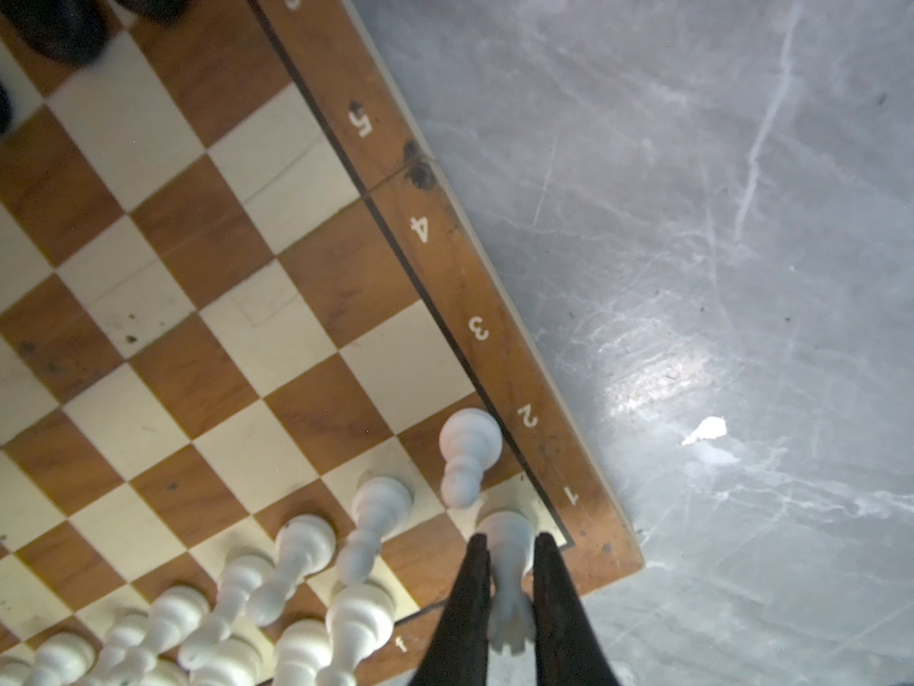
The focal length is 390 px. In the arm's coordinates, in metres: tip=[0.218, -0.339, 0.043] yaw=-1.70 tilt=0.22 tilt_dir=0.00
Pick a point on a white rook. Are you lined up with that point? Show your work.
White rook: at (508, 570)
Where the gripper would land: (510, 558)
Gap right in the image ≈ 0.000 m
Gap up in the image ≈ 0.003 m
Image right, in the arm's axes = (cos(yaw), sin(yaw)) = (cos(-1.70), sin(-1.70)) = (-0.129, -0.992)
Image up, in the arm's axes = (-sin(yaw), cos(yaw)) = (0.992, -0.129)
Move = gap right × image right + gap up × image up = 0.000 × (-0.129, -0.992) + 0.003 × (0.992, -0.129) = (0.003, 0.000) m
Goal = tip + move = (0.218, -0.339) + (0.003, 0.000) = (0.221, -0.339) m
Distance to move = √(0.003² + 0.000²) = 0.003 m
Lined up (within 0.02 m)? 0.003 < 0.02, so yes
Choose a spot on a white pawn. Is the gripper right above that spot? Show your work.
White pawn: at (468, 458)
Where the gripper would land: (510, 558)
Gap right in the image ≈ -0.009 m
Gap up in the image ≈ 0.025 m
Image right, in the arm's axes = (cos(yaw), sin(yaw)) = (cos(-1.70), sin(-1.70)) = (-0.129, -0.992)
Image up, in the arm's axes = (-sin(yaw), cos(yaw)) = (0.992, -0.129)
Move = gap right × image right + gap up × image up = -0.009 × (-0.129, -0.992) + 0.025 × (0.992, -0.129) = (0.026, 0.006) m
Goal = tip + move = (0.218, -0.339) + (0.026, 0.006) = (0.244, -0.333) m
Distance to move = √(0.026² + 0.006²) = 0.027 m
Lined up (within 0.02 m)? 0.027 ≥ 0.02, so no
